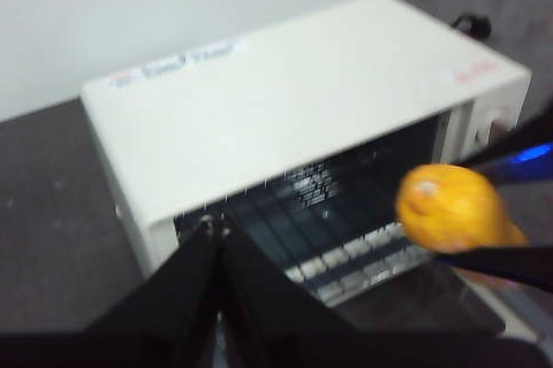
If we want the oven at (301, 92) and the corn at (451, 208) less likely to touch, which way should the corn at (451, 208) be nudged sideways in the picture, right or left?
right
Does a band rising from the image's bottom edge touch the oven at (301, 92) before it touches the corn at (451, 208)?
no
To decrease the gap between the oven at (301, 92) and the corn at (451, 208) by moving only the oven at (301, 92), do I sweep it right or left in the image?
right
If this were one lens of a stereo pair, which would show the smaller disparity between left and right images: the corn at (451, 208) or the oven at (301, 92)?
the oven
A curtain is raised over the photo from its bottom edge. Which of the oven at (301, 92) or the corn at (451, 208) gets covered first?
the corn
